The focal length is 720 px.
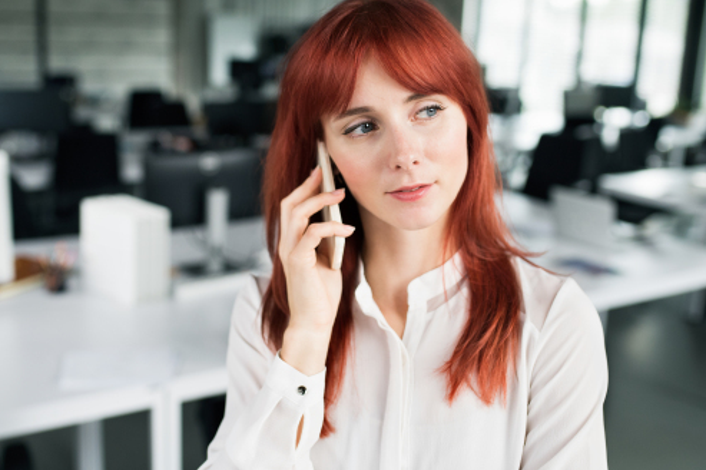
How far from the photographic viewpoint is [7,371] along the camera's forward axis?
6.04 ft

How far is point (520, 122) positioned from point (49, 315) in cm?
691

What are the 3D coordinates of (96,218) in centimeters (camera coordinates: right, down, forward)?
(-87, -6, 241)

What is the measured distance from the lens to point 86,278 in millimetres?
2495

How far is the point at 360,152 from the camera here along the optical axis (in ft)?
4.01

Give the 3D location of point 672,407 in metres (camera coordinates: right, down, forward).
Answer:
(1.54, 0.83, 3.55)

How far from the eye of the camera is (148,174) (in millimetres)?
2781

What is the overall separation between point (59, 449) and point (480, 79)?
2422mm

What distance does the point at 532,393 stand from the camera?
50.4 inches

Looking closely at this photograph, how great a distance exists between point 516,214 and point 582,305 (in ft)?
8.11

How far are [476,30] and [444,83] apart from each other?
38.7 feet

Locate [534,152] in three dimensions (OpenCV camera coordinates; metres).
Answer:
(1.23, -0.56, 4.89)

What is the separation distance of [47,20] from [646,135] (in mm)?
8400

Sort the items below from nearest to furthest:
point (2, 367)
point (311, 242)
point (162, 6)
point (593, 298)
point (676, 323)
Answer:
point (311, 242), point (2, 367), point (593, 298), point (676, 323), point (162, 6)

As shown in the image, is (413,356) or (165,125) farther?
(165,125)

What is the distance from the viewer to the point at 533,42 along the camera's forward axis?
37.7 feet

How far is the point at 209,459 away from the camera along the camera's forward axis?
4.37 feet

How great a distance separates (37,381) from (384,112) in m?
1.19

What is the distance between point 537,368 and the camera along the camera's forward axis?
1.27 meters

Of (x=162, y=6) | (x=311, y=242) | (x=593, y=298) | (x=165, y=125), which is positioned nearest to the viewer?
(x=311, y=242)

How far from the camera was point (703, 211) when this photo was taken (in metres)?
4.41

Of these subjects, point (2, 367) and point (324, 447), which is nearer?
point (324, 447)

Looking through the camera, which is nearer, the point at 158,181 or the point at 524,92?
the point at 158,181
